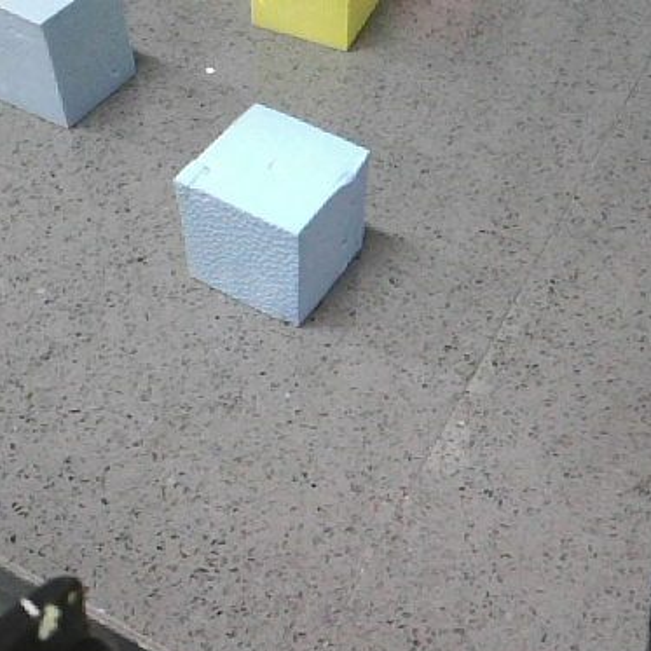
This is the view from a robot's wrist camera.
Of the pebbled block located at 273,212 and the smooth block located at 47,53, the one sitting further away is the smooth block.
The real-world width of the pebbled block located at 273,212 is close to 90 millimetres.
